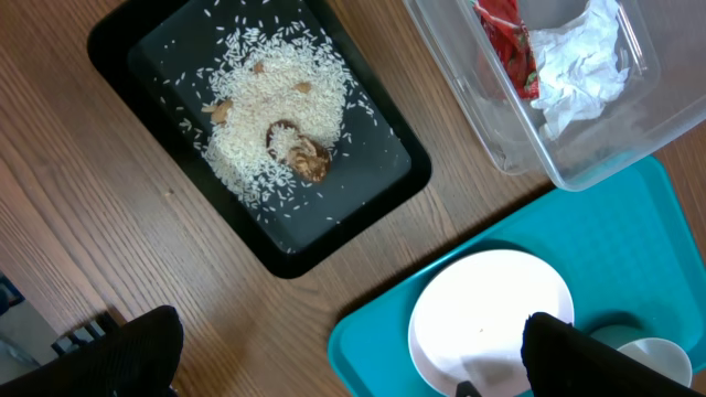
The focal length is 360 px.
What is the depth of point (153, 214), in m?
0.356
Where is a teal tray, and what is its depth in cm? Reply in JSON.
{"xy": [609, 233], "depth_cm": 40.1}
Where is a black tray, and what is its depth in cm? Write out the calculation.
Pixel: (376, 176)
Edges: (183, 171), (346, 34)
Apparent size = √((346 - 183)² + (171 - 34)²) = 213 px
Physical size ≈ 20.0 cm
Distance = focal length · physical size / apparent size = 360 · 20.0 / 213 = 33.8 cm
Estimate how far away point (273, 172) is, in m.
0.354
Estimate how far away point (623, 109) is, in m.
0.351
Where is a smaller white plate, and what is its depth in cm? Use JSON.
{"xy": [501, 286], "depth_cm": 40.1}
